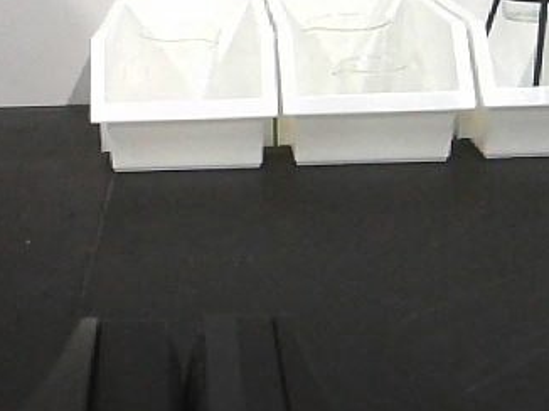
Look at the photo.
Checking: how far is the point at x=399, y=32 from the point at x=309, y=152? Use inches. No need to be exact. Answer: 7in
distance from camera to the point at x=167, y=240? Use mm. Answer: 592mm
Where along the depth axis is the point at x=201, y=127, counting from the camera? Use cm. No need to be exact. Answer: 69cm
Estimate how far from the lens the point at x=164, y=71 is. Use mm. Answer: 831mm
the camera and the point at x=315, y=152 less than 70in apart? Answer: Yes
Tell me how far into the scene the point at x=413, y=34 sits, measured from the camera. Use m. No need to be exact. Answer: 0.80m
